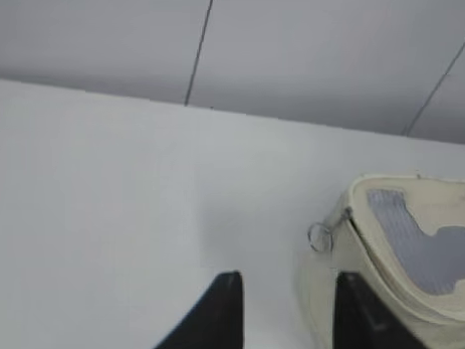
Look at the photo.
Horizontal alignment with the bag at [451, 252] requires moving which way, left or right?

Right.

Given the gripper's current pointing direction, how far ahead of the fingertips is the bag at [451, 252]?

~26 centimeters.

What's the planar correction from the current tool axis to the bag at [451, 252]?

Right by 14 centimeters, down by 13 centimeters.

